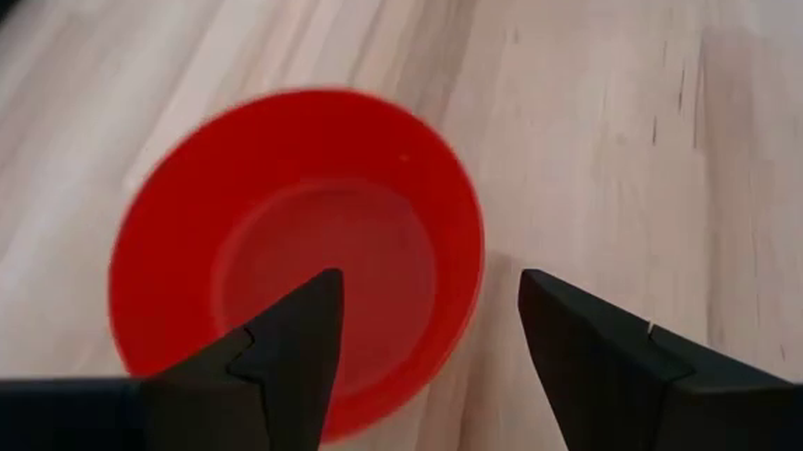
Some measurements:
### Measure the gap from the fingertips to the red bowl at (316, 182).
0.103 metres.

